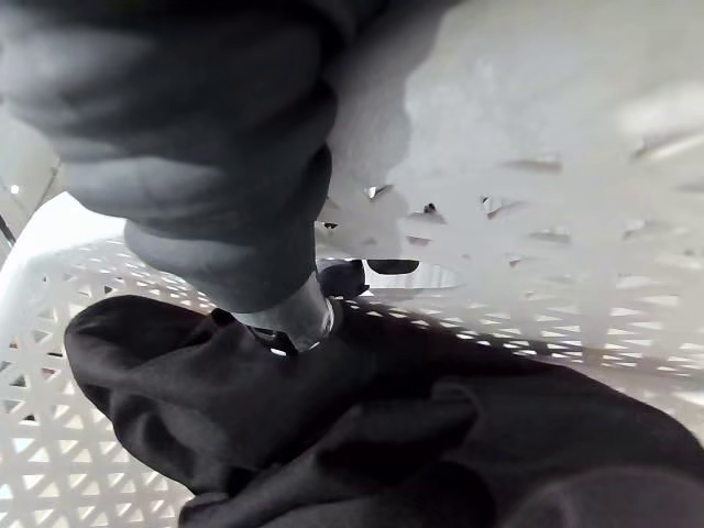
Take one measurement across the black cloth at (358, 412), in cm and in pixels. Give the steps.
Actual size ≈ 21.5 cm
Edge pixels: (103, 412), (659, 412)
Apparent size = 659 - 103 = 556 px
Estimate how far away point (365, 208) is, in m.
0.08
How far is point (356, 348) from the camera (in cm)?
11.8
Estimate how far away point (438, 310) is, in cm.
12.0
